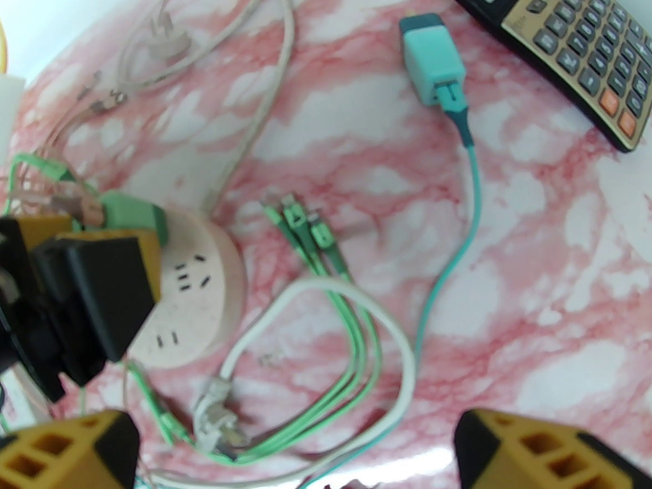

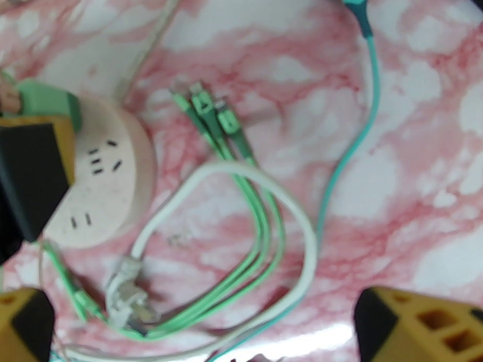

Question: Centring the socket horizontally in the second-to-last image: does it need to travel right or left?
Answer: Right.

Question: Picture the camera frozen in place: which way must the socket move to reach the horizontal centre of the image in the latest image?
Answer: Right.

